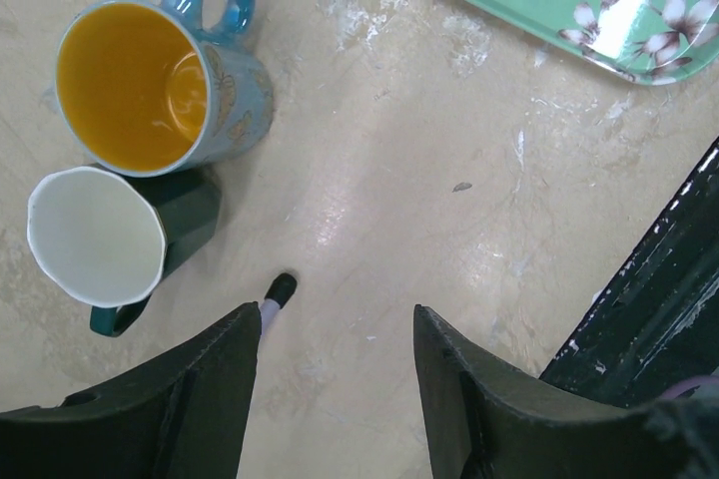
Q: Which way does the mug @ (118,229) travel if it's shoved outward, away from the photo's middle, left or right?
A: left
Q: If the camera had to face the mug squarely, which way would it rotate, left or right?
A: left
